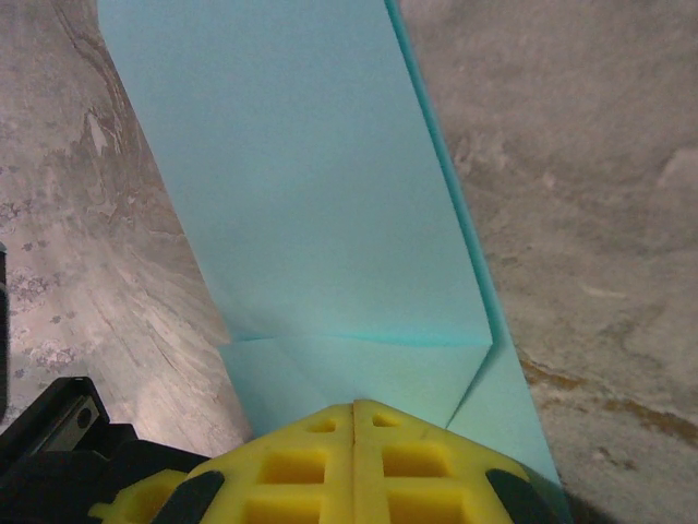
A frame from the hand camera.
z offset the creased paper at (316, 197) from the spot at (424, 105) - 2 cm.
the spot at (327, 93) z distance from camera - 7 cm.
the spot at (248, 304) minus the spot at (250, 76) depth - 4 cm.
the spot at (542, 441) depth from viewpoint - 6 cm.
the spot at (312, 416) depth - 8 cm.
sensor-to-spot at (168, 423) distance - 28 cm.
